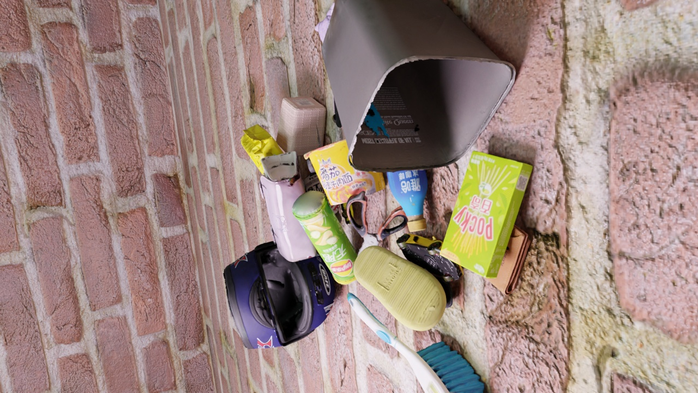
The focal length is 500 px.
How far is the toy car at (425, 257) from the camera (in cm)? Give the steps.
Opposite edges: (400, 236), (462, 274)
Actual span across the line of sight ≈ 11.9 cm
Span in pixels = √((462 − 400)² + (274 − 236)²) = 73 px
Depth = focal length × actual span / span in pixels = 500 × 11.9 / 73 = 81.5 cm
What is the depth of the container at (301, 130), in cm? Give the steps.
Opposite edges: (301, 96), (301, 156)
Actual span across the line of sight ≈ 13.5 cm
Span in pixels = 156 − 96 = 60 px
Depth = focal length × actual span / span in pixels = 500 × 13.5 / 60 = 112.5 cm
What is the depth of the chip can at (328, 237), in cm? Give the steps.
Opposite edges: (302, 193), (351, 282)
Actual span across the line of sight ≈ 20.4 cm
Span in pixels = √((351 − 302)² + (282 − 193)²) = 102 px
Depth = focal length × actual span / span in pixels = 500 × 20.4 / 102 = 100.0 cm
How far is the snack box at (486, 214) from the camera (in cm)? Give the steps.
Opposite edges: (503, 157), (466, 268)
Actual span across the line of sight ≈ 15.8 cm
Span in pixels = √((503 − 466)² + (268 − 157)²) = 117 px
Depth = focal length × actual span / span in pixels = 500 × 15.8 / 117 = 67.5 cm
